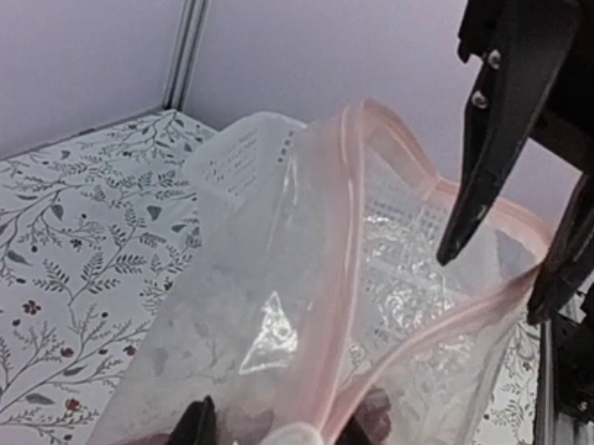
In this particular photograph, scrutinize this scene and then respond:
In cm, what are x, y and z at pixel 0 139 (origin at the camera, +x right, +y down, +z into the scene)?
(-39.0, -10.2, 56.9)

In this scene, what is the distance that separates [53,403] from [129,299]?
141 millimetres

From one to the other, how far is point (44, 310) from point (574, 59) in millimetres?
438

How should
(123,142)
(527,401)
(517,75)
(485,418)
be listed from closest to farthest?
(517,75), (485,418), (527,401), (123,142)

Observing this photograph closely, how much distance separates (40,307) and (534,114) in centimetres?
42.7

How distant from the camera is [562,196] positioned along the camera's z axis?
0.715m

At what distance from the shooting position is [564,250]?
0.115m

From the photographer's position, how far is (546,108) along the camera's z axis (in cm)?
15.6

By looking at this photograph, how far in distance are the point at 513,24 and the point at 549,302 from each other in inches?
2.84

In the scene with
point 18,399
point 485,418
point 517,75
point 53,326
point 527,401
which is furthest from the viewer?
point 527,401

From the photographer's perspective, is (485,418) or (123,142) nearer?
(485,418)

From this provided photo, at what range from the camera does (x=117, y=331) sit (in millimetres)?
421

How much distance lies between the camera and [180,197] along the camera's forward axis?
0.634 meters

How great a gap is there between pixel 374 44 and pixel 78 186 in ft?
1.591

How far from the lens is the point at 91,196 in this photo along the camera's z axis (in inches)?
22.47

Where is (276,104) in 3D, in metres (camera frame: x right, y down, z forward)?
(-0.035, -0.203, 0.838)

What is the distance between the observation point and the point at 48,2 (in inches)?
20.80

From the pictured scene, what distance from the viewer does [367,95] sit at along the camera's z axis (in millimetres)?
771

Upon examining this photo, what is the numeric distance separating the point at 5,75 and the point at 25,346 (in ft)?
1.164

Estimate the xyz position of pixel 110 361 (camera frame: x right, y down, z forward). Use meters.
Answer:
(-0.156, 0.121, 0.393)

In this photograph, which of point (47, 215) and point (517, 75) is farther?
point (47, 215)

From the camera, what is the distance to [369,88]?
0.766 m
